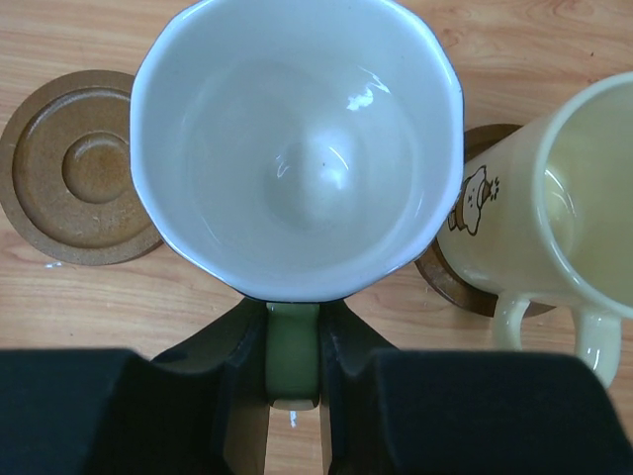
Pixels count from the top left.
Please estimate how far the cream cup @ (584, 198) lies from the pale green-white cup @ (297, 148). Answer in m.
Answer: 0.156 m
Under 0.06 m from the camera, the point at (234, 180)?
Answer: no
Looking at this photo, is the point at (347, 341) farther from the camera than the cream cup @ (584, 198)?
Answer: no
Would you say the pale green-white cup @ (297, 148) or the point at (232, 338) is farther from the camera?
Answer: the pale green-white cup @ (297, 148)
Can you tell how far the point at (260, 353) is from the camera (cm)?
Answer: 8.9 cm
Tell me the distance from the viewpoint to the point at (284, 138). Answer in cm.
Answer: 12.3 cm
